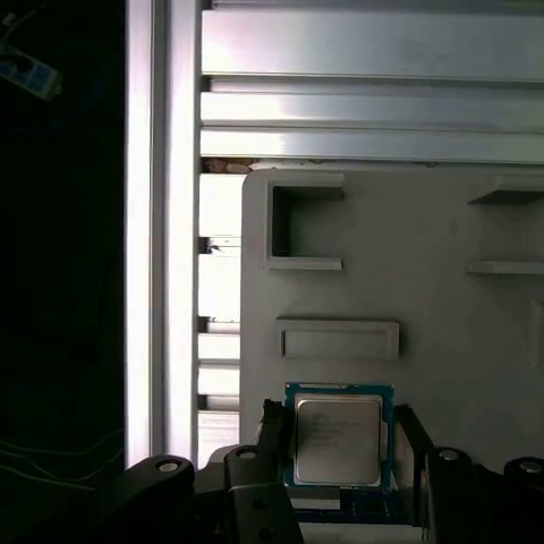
<question>Give me the width of the small square cpu located at x=340, y=442, please. Measure in centimetres. Digits only.</question>
<answer>3.3</answer>
<question>Range to the small square cpu located at x=340, y=442, in centimetres? Digits only.</question>
<answer>15.4</answer>
